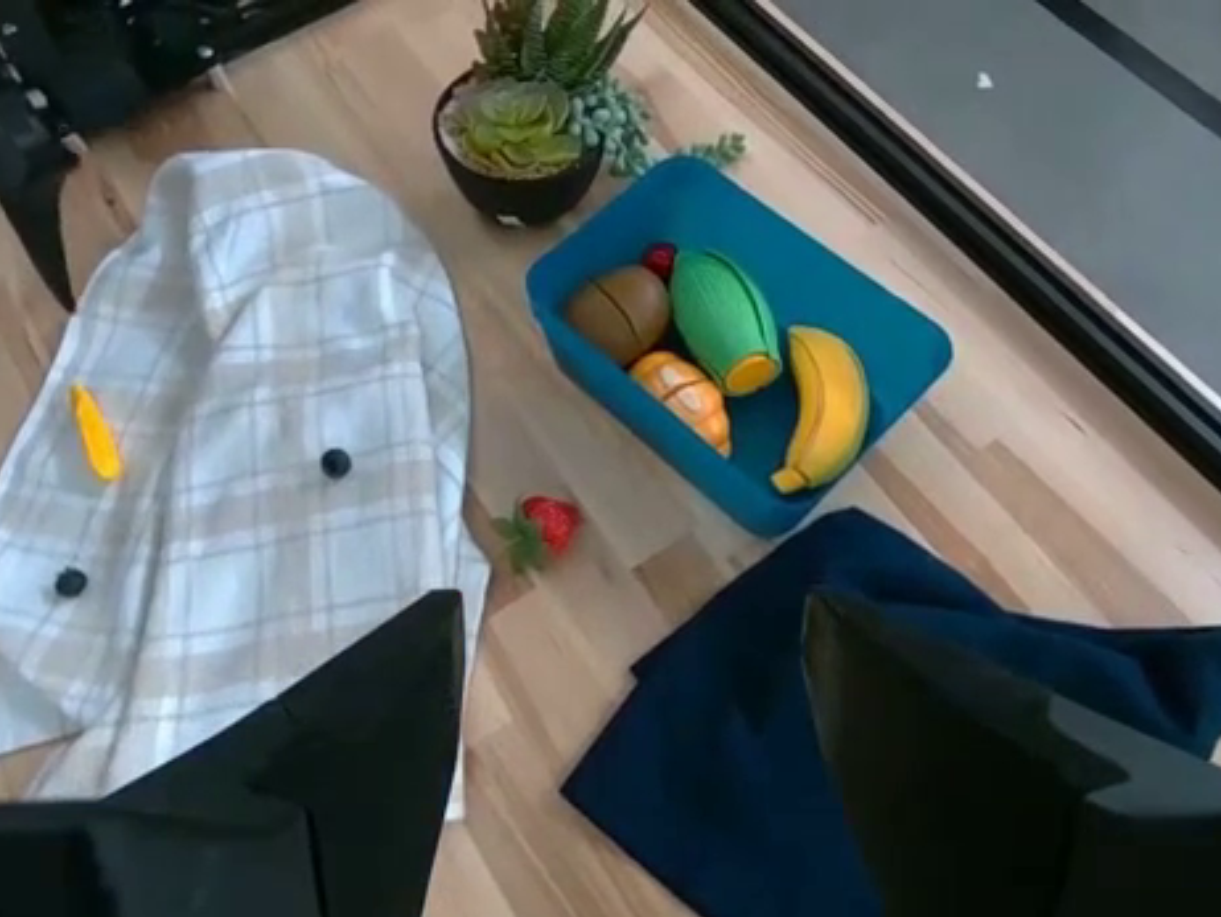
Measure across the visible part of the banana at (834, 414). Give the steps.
Physical size ≈ 3.4 cm
Edge pixels: (798, 411), (866, 418)
Apparent size = √((866 − 798)² + (418 − 411)²) = 68 px
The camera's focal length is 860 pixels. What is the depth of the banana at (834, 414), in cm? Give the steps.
Distance from the camera = focal length × physical size ÷ apparent size = 860 × 3.4 ÷ 68 = 43.0 cm
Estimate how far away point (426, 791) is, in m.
0.087
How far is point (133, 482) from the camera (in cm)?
46.8
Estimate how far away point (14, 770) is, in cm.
41.4
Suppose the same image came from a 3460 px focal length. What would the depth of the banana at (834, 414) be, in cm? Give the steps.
Distance from the camera = focal length × physical size ÷ apparent size = 3460 × 3.4 ÷ 68 = 173.0 cm
